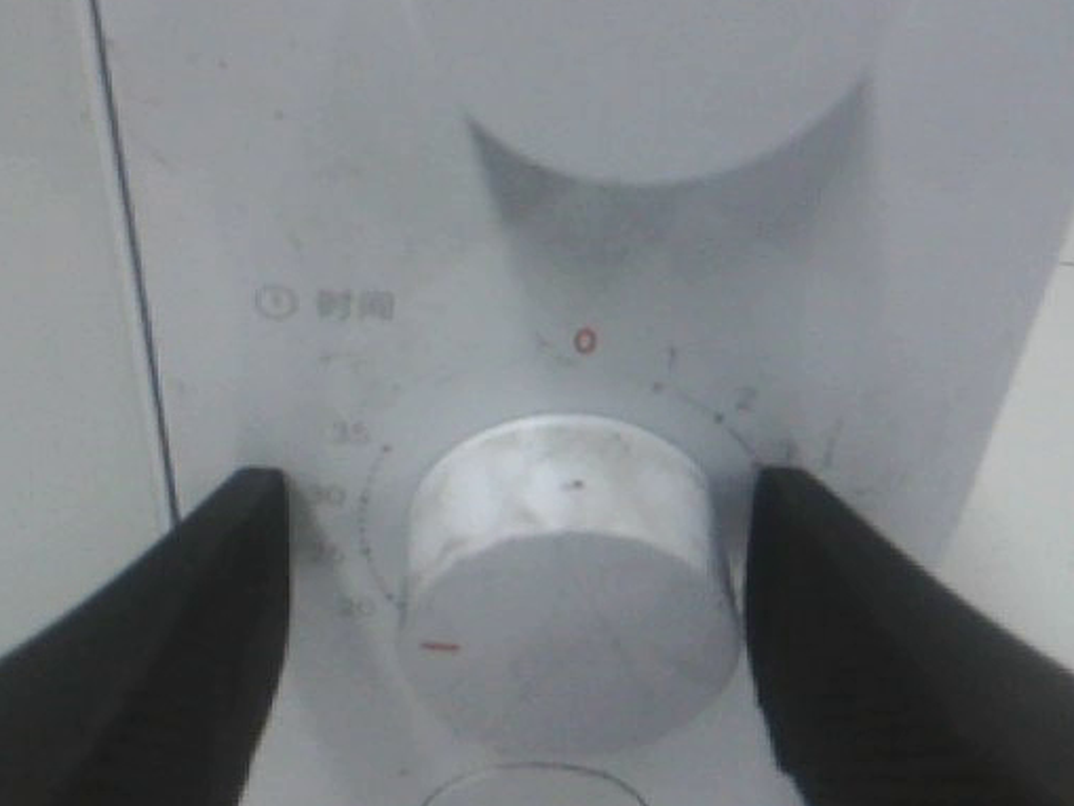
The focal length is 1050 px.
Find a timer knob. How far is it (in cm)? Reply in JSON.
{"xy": [562, 581], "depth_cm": 10.6}
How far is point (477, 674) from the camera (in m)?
0.113
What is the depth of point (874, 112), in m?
0.098
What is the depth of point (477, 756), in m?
0.148
